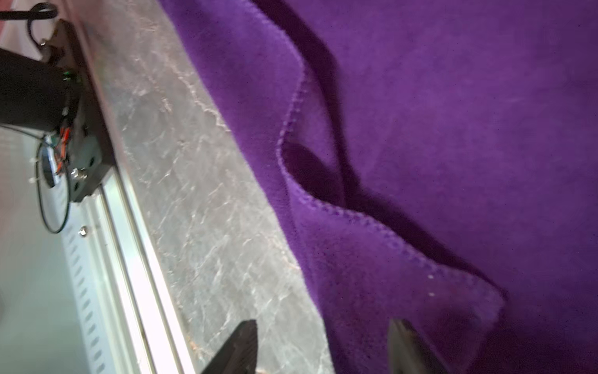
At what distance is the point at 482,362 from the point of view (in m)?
0.097

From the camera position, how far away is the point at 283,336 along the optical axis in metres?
0.147

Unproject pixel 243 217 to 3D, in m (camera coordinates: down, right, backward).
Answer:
(0.018, -0.034, -0.169)

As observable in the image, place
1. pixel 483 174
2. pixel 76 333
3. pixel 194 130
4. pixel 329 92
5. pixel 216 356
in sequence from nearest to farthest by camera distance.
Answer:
pixel 216 356 < pixel 483 174 < pixel 329 92 < pixel 194 130 < pixel 76 333

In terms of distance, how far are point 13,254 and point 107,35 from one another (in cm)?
30.4

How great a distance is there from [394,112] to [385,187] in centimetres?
3.2

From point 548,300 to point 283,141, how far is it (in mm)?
121

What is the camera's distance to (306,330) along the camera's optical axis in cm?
14.0

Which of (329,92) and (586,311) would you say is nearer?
(586,311)

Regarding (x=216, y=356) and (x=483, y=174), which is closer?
(x=216, y=356)

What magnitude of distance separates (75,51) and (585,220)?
1.420 ft

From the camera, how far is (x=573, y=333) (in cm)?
8.3

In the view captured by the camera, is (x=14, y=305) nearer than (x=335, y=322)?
No

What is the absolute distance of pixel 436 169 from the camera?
0.355 feet

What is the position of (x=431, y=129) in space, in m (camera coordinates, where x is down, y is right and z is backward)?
(-0.023, 0.057, -0.109)

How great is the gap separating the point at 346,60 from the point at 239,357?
0.412 ft

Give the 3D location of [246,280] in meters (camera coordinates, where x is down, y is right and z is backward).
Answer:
(0.053, -0.031, -0.164)

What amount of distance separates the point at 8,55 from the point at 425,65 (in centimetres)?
35.0

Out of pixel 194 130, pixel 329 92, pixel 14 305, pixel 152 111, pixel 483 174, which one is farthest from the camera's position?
pixel 14 305

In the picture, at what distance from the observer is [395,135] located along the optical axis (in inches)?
4.64

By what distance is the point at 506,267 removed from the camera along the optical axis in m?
0.094

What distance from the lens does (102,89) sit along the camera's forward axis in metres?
0.282

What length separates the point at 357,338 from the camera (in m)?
0.114
